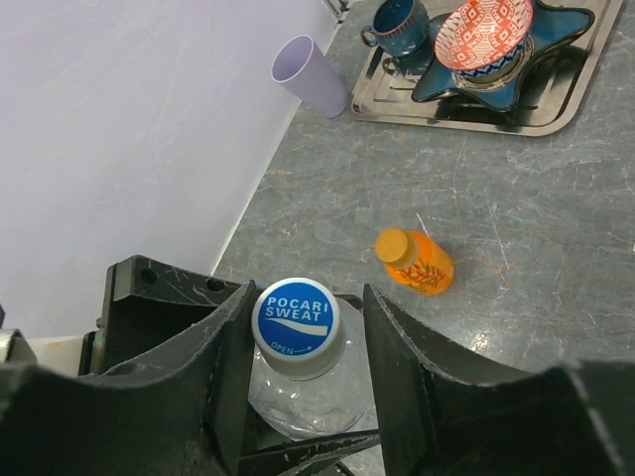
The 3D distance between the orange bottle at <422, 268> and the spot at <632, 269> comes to 199 millimeters.
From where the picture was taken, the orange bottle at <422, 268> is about 419 millimeters away.
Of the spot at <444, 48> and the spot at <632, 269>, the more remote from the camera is the spot at <444, 48>.
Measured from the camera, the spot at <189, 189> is 745 millimeters away.
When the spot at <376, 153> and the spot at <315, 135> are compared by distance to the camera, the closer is the spot at <376, 153>.
